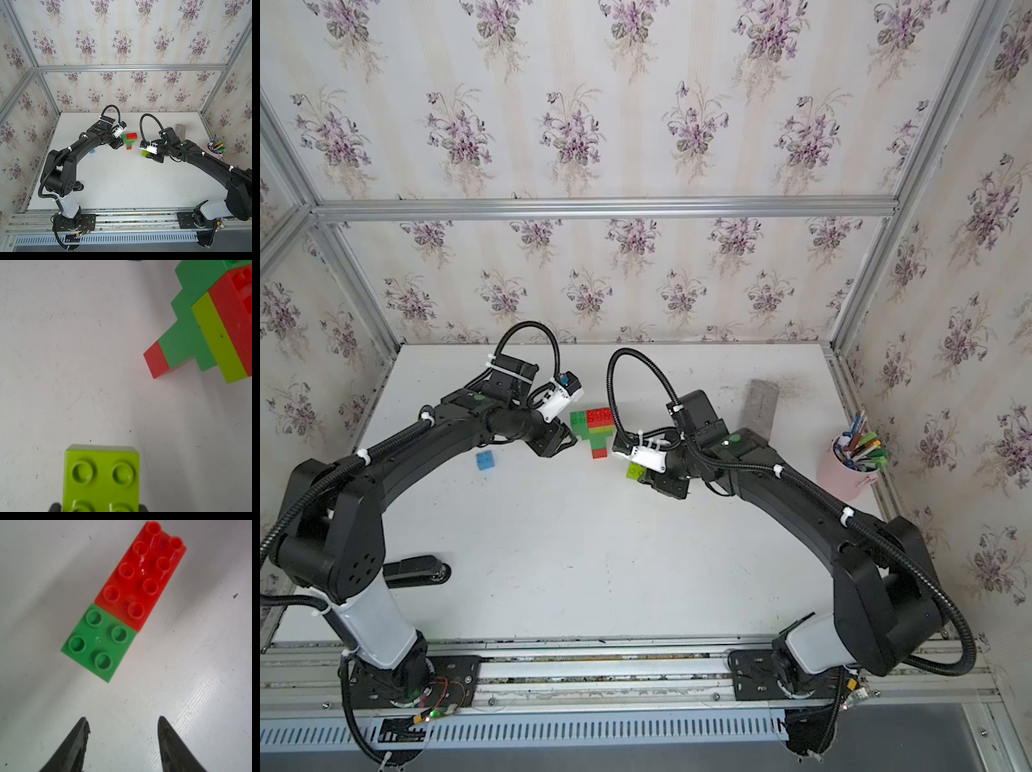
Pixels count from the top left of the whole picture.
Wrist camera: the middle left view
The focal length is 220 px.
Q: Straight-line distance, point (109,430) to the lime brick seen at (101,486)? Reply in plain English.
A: distance from point (109,430) to the lime brick seen at (101,486) is roughly 156 mm
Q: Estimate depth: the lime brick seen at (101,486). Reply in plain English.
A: The image puts the lime brick seen at (101,486) at a depth of 83 mm.
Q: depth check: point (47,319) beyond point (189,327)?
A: yes
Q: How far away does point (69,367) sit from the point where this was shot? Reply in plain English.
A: The distance from the camera to point (69,367) is 239 mm.
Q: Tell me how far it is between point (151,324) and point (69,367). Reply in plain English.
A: The actual distance between point (151,324) and point (69,367) is close to 120 mm.
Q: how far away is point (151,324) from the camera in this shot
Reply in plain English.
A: Point (151,324) is at a depth of 288 mm.
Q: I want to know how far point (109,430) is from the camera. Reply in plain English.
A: Point (109,430) sits 238 mm from the camera.
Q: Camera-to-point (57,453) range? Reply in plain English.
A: Point (57,453) is at a depth of 214 mm.
